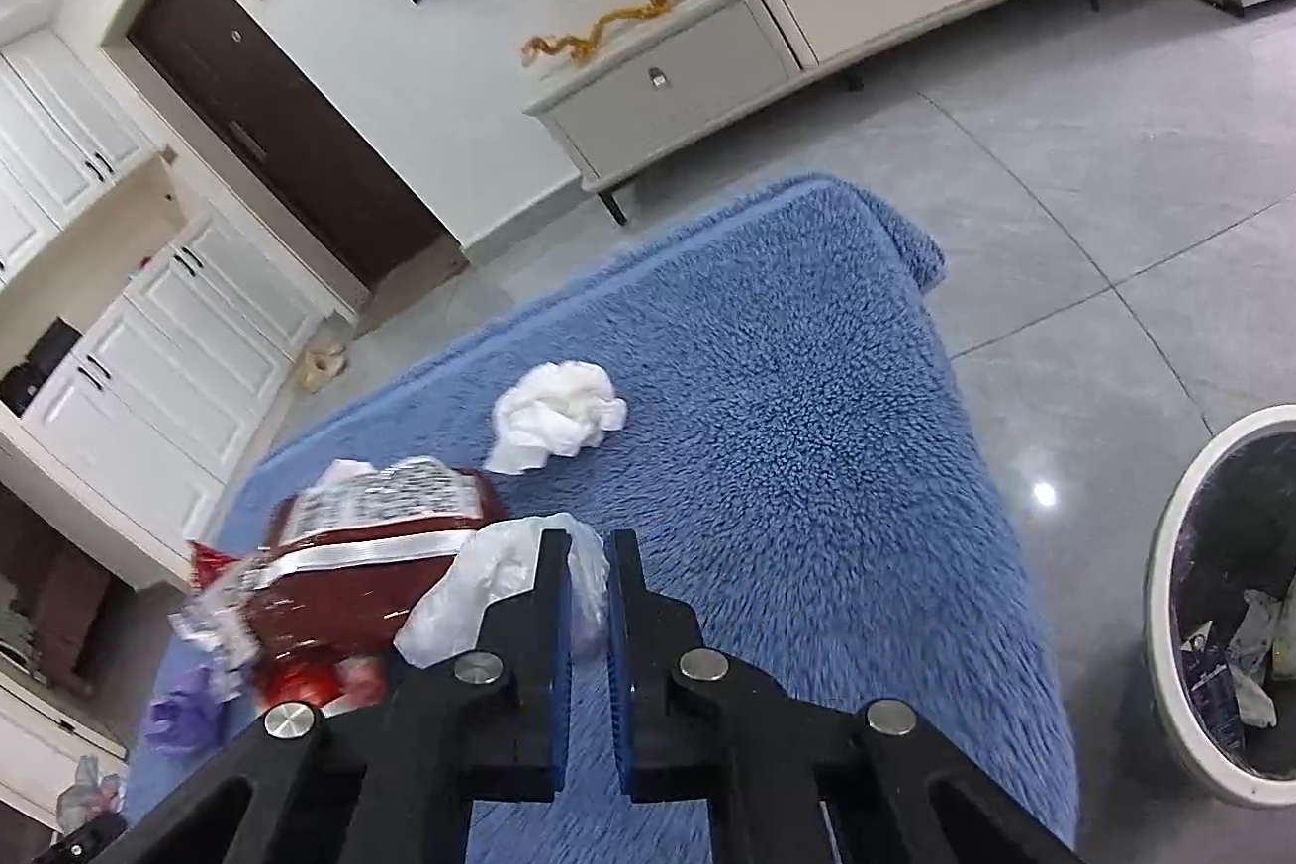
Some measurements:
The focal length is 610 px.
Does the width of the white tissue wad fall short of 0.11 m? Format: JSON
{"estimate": true}
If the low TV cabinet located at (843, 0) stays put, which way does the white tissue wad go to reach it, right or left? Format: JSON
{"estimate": "right"}
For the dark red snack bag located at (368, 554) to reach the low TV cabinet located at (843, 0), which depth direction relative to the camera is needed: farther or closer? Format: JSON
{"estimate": "farther"}
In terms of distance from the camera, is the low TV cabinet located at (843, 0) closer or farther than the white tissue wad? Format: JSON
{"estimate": "farther"}
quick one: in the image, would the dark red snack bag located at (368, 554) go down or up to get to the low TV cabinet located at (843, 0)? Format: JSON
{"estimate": "up"}
